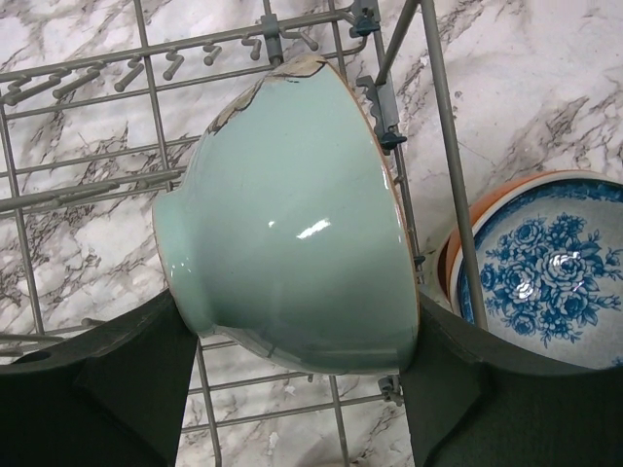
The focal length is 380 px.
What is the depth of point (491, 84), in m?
0.298
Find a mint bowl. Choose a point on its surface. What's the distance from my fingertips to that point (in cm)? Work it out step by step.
Where the fingertips would meet: at (297, 286), depth ≈ 14.9 cm
Mint bowl: at (292, 214), depth ≈ 9.5 cm
Ahead = object depth - fingertip depth = 9.5 - 14.9 = -5.4 cm
Right of the fingertips ≈ 0.1 cm
Down from the fingertips ≈ -2.5 cm
Distance = √(ahead² + right² + down²) = √((-5.4)² + 0.1² + (-2.5)²) = 6.0 cm
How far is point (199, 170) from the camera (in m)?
0.112
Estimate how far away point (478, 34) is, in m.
0.299
